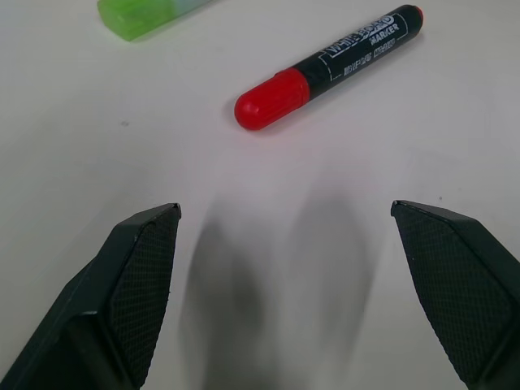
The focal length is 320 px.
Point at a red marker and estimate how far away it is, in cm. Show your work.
Pixel: (293, 87)
Opposite edges: (320, 50), (338, 82)
Size in the image = sqrt((338 - 320)^2 + (82 - 50)^2) = 37 px
Real size ≈ 1.7 cm
Depth = focal length * real size / size in the image = 320 * 1.7 / 37 = 14.7 cm
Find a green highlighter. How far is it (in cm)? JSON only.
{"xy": [131, 18], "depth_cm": 15.9}
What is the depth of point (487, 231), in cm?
7.1
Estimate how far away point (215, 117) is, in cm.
14.4
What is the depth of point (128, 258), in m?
0.065
